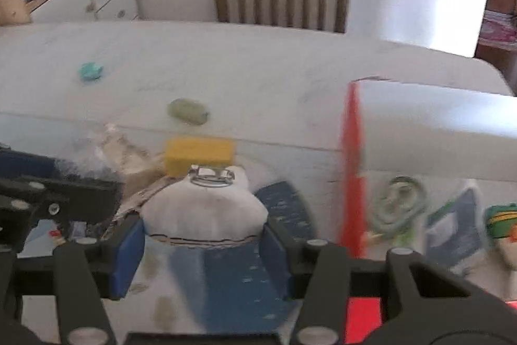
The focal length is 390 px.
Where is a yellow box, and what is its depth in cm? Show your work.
Location: (184, 152)
Edges: (164, 157), (234, 157)
Apparent size = 234 - 164 = 70 px
True size ~ 7.1 cm
Depth = focal length * true size / apparent size = 390 * 7.1 / 70 = 39.6 cm
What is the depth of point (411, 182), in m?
0.349
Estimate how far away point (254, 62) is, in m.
0.579
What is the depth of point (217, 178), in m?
0.151
